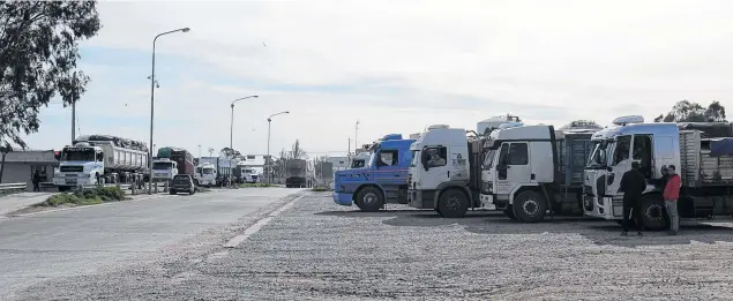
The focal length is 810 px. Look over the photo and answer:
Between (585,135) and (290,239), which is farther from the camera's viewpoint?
(585,135)

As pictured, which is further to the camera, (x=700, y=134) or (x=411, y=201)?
(x=411, y=201)

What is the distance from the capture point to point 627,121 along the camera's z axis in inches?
859

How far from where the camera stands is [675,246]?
51.9 feet

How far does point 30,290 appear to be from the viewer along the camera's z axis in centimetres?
1075

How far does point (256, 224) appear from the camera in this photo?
2441 cm

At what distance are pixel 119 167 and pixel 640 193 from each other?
45227 millimetres

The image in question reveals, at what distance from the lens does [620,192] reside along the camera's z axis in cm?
1977

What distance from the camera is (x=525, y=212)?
2323 cm

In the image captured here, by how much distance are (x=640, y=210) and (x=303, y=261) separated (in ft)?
28.7

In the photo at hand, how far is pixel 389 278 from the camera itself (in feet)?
38.3

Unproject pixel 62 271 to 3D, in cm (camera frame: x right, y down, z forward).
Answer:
(-481, 192, 1278)

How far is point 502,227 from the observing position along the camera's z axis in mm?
21406

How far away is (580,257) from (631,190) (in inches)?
211

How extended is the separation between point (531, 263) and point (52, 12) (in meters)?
45.3

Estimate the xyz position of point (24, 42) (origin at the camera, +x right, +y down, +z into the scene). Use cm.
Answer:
(-2122, -674, 5006)

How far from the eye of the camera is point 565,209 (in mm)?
23578

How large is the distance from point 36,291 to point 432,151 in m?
17.3

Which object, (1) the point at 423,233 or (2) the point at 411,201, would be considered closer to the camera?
(1) the point at 423,233

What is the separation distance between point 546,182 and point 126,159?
42.1m

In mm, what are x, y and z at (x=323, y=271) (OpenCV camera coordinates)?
(-659, 1871, 12438)

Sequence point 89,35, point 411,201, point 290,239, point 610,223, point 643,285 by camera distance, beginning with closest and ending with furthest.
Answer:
point 643,285 → point 290,239 → point 610,223 → point 411,201 → point 89,35

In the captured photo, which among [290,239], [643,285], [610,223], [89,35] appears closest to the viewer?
[643,285]
